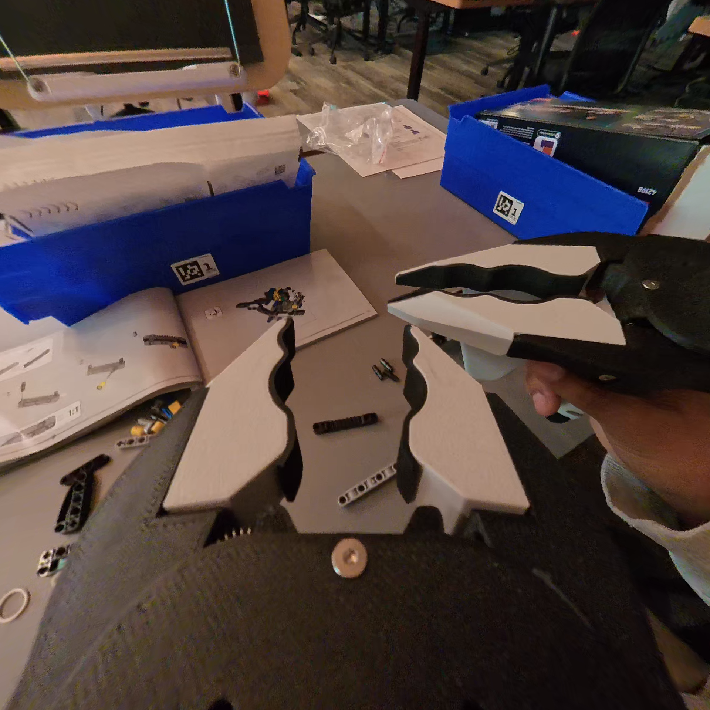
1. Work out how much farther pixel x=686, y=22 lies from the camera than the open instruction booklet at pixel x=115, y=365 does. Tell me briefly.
Just about 250.3 centimeters.
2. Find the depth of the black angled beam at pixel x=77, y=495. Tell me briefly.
It's about 21.3 centimeters away.
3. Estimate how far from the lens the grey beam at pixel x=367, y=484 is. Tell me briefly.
About 22.8 centimeters.
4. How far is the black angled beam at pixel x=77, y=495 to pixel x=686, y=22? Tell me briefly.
Somewhere around 523.7 centimeters.
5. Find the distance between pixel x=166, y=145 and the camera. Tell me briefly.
About 23.6 centimeters from the camera.
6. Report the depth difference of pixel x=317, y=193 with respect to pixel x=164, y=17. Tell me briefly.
Close to 15.7 centimeters.
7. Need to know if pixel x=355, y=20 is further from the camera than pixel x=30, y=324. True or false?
true
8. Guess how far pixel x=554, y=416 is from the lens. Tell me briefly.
Roughly 21.4 centimeters.
